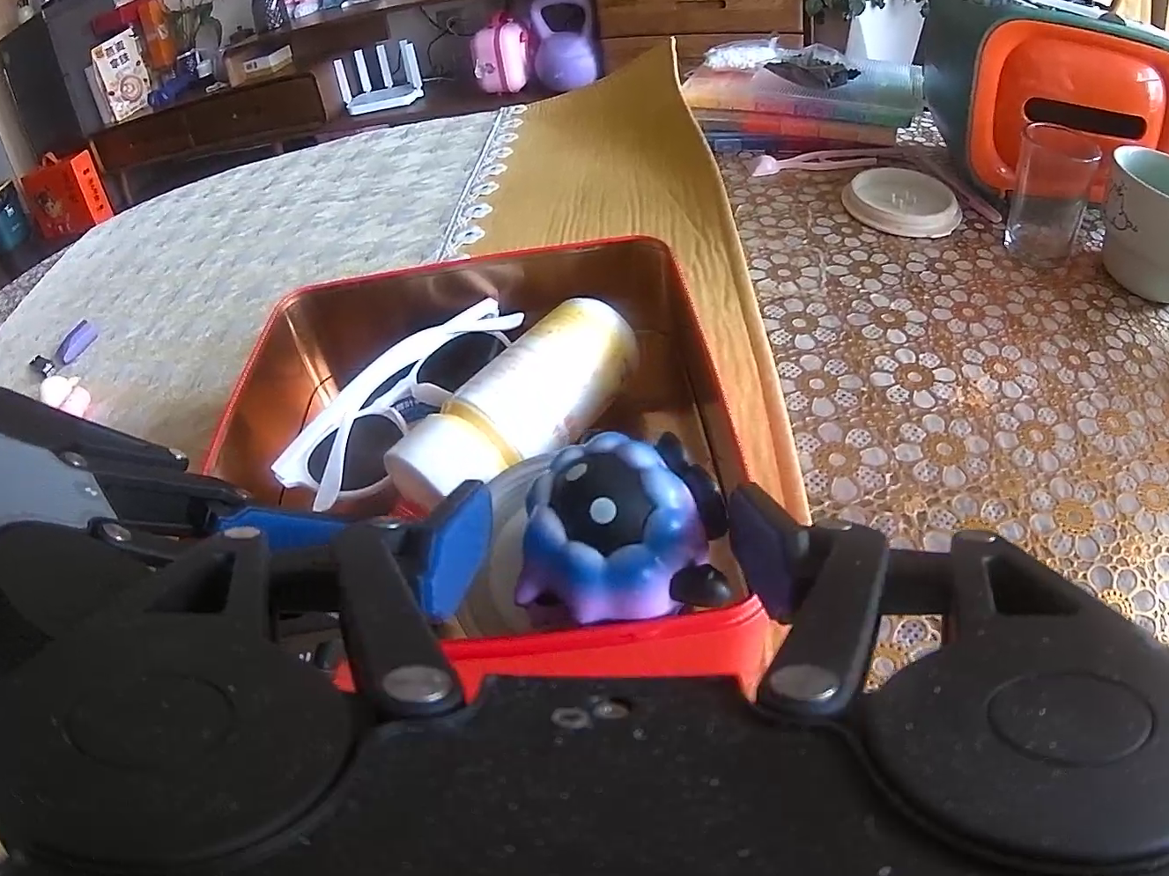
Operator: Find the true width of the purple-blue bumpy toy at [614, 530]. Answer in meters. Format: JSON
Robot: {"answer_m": 0.043}
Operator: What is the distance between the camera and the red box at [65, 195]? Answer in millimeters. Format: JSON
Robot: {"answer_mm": 1842}
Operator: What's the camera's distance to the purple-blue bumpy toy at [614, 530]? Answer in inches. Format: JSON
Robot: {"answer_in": 5.7}
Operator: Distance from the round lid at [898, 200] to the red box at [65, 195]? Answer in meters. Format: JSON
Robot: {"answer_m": 2.769}
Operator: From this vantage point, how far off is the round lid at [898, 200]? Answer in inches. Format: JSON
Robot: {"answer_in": 16.0}
